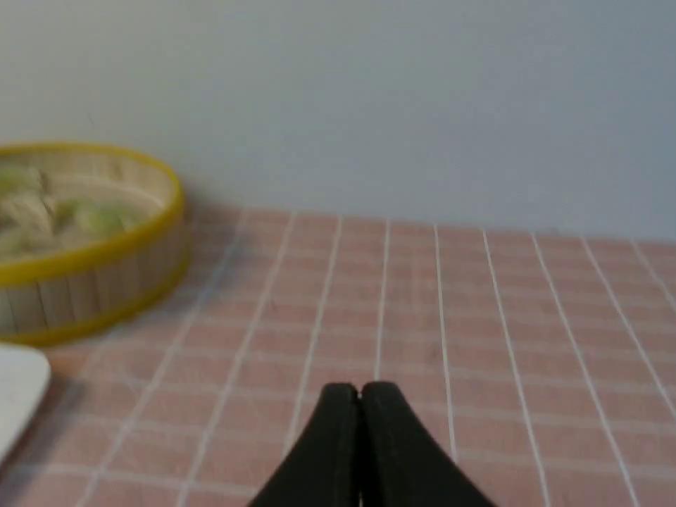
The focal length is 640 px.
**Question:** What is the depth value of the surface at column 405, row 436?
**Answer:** Approximately 92 mm.

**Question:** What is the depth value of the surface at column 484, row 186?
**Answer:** Approximately 626 mm.

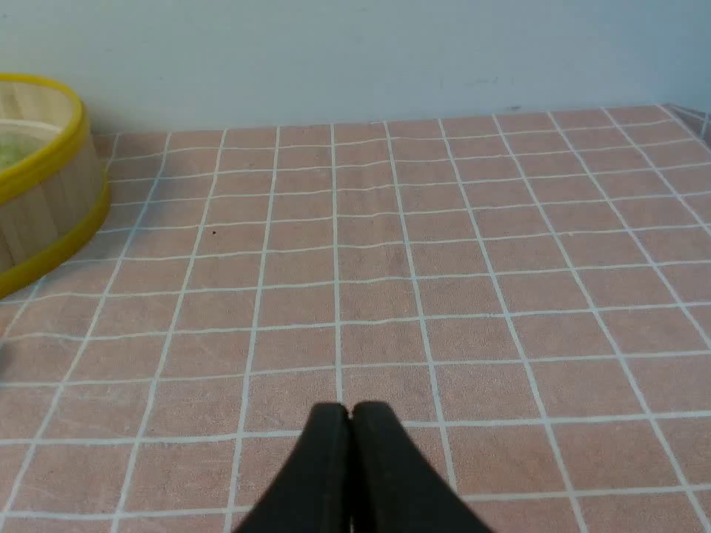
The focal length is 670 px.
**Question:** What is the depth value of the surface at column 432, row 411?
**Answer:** Approximately 318 mm.

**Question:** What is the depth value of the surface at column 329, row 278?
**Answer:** Approximately 413 mm.

